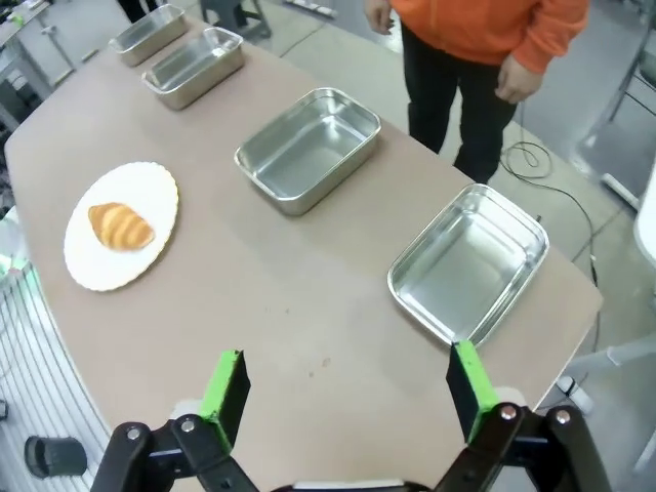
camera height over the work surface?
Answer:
42.4cm
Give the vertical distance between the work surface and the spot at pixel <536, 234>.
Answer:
4.6cm
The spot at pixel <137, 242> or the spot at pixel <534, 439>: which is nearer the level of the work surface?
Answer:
the spot at pixel <137, 242>
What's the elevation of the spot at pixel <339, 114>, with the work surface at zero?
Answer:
2.0cm
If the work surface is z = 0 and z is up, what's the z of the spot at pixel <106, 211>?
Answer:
5.1cm
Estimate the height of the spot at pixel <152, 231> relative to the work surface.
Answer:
1.9cm
